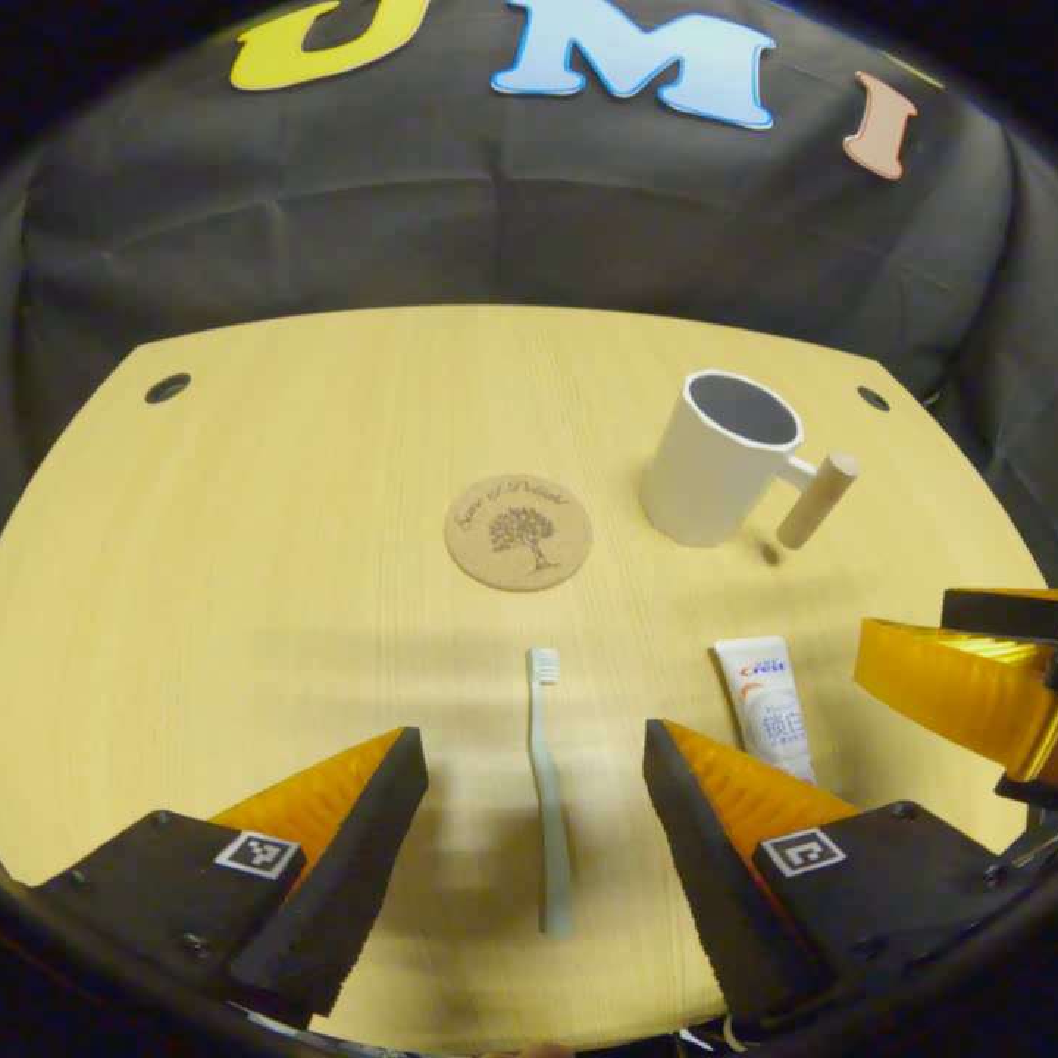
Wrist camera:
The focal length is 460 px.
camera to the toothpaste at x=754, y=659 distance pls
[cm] 23.8 centimeters.
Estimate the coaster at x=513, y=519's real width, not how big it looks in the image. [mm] 94 millimeters.
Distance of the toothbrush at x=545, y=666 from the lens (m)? 0.241 meters.
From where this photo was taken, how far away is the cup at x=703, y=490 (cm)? 26.7 centimeters.
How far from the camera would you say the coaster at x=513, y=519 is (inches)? 11.9 inches.
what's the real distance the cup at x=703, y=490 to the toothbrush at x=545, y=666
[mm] 149 millimeters.
